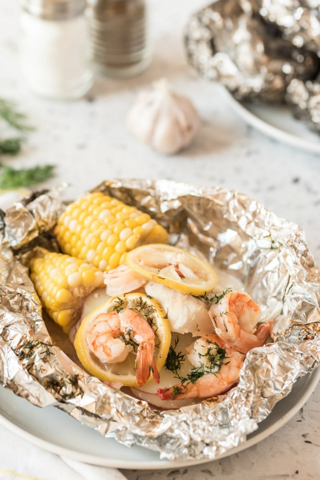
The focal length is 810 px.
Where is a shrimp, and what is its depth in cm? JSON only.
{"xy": [207, 370], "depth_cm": 47.8}
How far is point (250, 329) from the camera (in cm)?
50.1
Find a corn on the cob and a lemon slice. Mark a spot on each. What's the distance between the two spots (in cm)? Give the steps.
Corn on the cob: pixel (105, 230), depth ≈ 54.8 cm
Lemon slice: pixel (129, 363), depth ≈ 49.0 cm
Offset across the image ≈ 8.3 cm
Depth offset = 54.8 - 49.0 = 5.8 cm
Total distance = sqrt(offset across the image^2 + depth offset^2) = sqrt(8.3^2 + 5.8^2) = 10.1 cm
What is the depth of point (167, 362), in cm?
49.0
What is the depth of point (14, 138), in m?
0.746
